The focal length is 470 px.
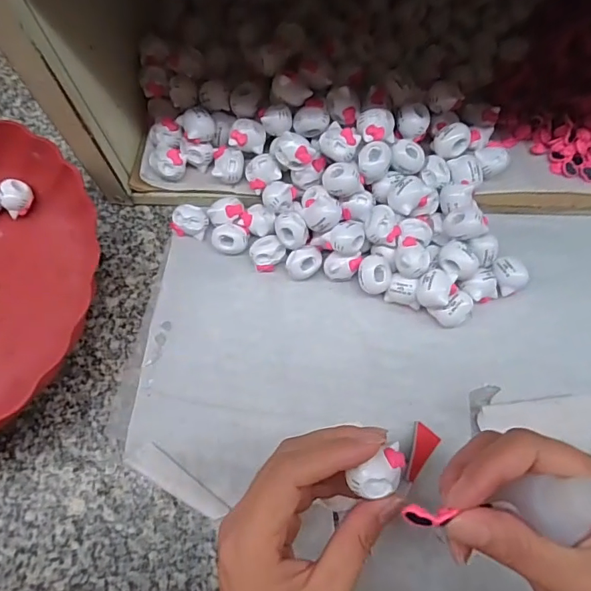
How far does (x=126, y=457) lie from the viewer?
29.1 cm

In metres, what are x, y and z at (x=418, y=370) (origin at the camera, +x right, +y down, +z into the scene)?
(0.080, 0.049, 0.305)

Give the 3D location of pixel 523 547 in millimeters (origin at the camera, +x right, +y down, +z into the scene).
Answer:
(85, 94, 175)

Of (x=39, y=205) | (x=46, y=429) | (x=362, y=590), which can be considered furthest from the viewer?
(x=39, y=205)

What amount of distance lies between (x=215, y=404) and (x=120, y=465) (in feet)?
0.226

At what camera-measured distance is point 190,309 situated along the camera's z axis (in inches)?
12.43

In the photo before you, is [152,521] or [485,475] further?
[152,521]

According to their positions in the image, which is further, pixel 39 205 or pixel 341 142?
pixel 39 205

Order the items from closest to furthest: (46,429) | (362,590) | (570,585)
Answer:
(570,585), (362,590), (46,429)

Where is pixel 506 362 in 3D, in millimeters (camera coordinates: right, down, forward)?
(138, 44, 307)

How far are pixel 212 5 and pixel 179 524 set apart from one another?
0.386 metres

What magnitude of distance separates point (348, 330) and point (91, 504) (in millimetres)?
192

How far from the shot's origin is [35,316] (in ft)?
1.071

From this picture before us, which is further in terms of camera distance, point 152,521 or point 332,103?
point 332,103

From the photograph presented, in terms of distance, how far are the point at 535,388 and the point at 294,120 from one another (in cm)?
23.9

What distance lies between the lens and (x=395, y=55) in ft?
1.170

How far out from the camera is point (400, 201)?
0.304 meters

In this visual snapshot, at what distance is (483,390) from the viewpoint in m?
0.300

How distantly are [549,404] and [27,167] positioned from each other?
1.298 ft

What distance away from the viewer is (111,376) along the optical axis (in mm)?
313

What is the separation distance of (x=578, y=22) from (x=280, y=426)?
0.376 meters

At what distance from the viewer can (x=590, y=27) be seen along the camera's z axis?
0.355 metres

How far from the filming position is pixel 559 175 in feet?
1.116
